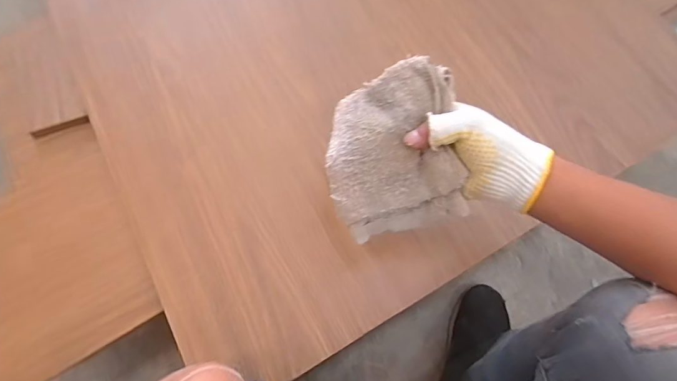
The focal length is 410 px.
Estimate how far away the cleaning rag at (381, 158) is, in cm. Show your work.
Opposite edges: (397, 62), (397, 232)
Physical size ≈ 16.9 cm
Apparent size = 232 - 62 = 170 px
Depth = focal length * physical size / apparent size = 410 * 16.9 / 170 = 40.8 cm
